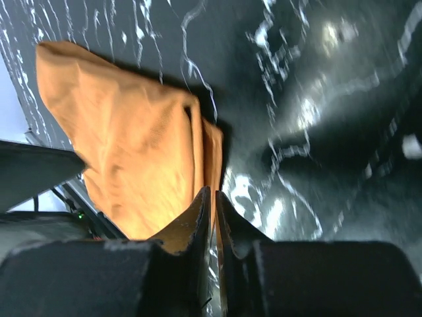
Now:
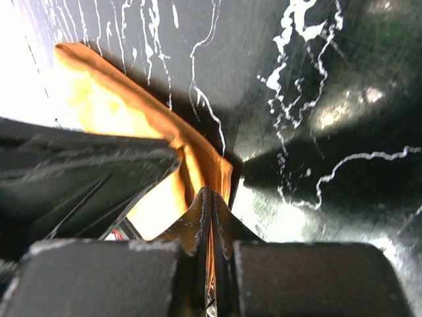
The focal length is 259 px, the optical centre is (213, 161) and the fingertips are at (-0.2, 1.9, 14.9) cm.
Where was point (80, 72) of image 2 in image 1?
[66, 65]
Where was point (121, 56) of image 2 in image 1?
[110, 44]
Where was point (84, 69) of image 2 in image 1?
[71, 61]
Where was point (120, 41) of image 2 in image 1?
[110, 29]
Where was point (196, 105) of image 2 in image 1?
[187, 78]
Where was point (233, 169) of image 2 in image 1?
[223, 136]
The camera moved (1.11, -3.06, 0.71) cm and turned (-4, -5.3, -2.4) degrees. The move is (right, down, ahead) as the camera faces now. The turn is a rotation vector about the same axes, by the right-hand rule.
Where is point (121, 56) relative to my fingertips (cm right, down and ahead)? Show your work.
In image 1: (110, 44)
Lens distortion: small
With the camera's turn undone = (110, 44) rotated by (4, 5.3, 2.4) degrees = (139, 22)
Parallax in y = 22 - 56 = -34 px
Pixels from centre = 22 - 161 = -139 px
Depth = (focal length * move down - pixels from centre * move ahead) / parallax = (259 * (-3.06) - (-139) * 0.71) / (-34) = (-792.54 - (-98.69)) / (-34) = -693.85 / (-34) = 20.4 cm
Right of the camera = (x - centre x) * depth / focal length = (121 - 213) * 20.4 / 259 = -7.2 cm
Down from the camera = (y - centre y) * depth / focal length = (56 - 161) * 20.4 / 259 = -8.3 cm
Offset = (right, down, depth) - fingertips = (-7.2, -8.3, 20.4) - (-0.2, 1.9, 14.9) = (-7.0, -10.2, 5.5) cm
If I closed now, would that point be between the fingertips? no
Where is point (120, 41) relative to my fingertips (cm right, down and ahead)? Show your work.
In image 1: (110, 29)
Lens distortion: small
With the camera's turn undone = (110, 29) rotated by (4, 5.3, 2.4) degrees = (139, 6)
Parallax in y = 6 - 41 = -35 px
Pixels from centre = 6 - 161 = -155 px
Depth = (focal length * move down - pixels from centre * move ahead) / parallax = (259 * (-3.06) - (-155) * 0.71) / (-35) = (-792.54 - (-110.05)) / (-35) = -682.49 / (-35) = 19.5 cm
Right of the camera = (x - centre x) * depth / focal length = (120 - 213) * 19.5 / 259 = -7.0 cm
Down from the camera = (y - centre y) * depth / focal length = (41 - 161) * 19.5 / 259 = -9.0 cm
Offset = (right, down, depth) - fingertips = (-7.0, -9.0, 19.5) - (-0.2, 1.9, 14.9) = (-6.8, -10.9, 4.6) cm
If I closed now, would that point be between the fingertips? no
